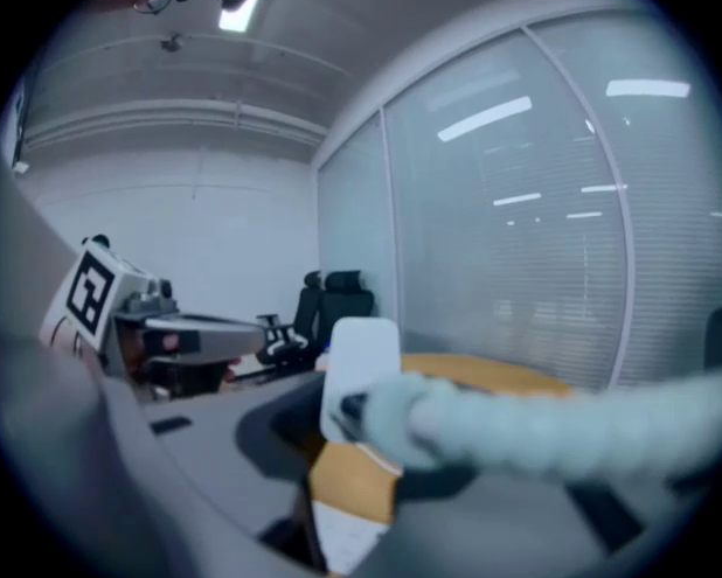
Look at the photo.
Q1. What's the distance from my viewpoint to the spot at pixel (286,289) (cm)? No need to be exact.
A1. roughly 185 cm

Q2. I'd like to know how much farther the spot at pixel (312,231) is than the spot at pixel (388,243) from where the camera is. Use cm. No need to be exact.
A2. roughly 81 cm

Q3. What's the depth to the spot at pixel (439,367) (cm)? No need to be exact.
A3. roughly 64 cm

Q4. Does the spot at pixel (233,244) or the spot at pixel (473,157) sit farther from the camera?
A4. the spot at pixel (233,244)

